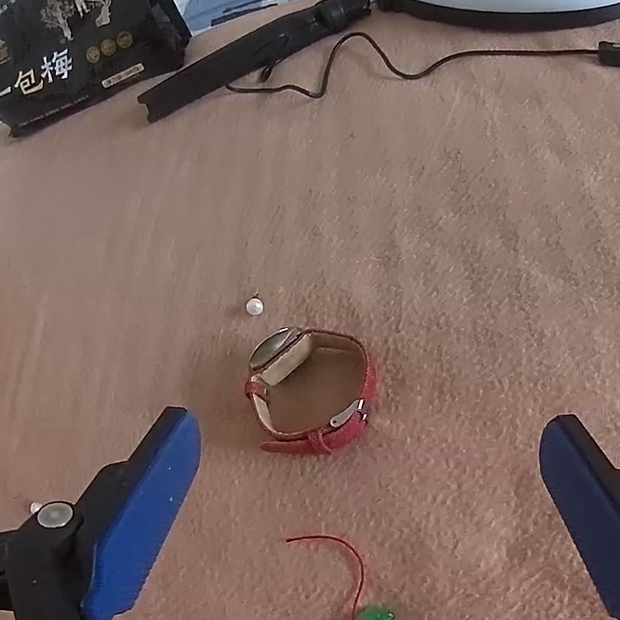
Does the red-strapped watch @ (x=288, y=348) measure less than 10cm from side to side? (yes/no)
yes
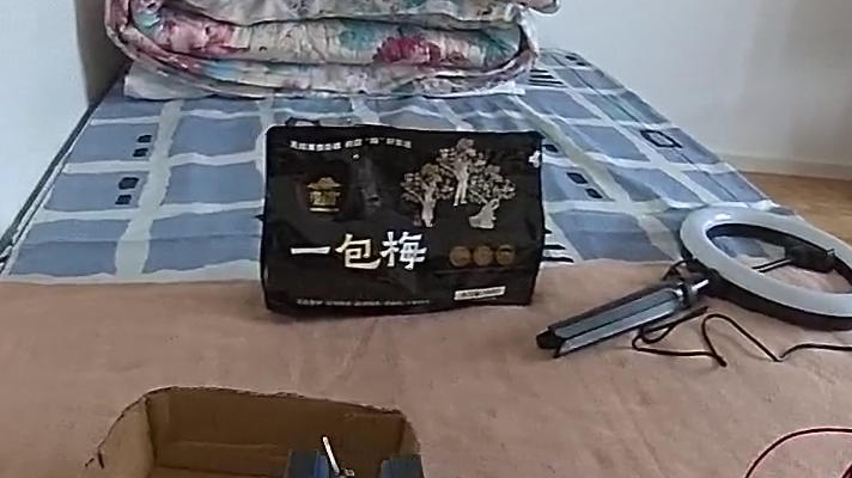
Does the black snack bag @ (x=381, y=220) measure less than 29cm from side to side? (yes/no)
yes
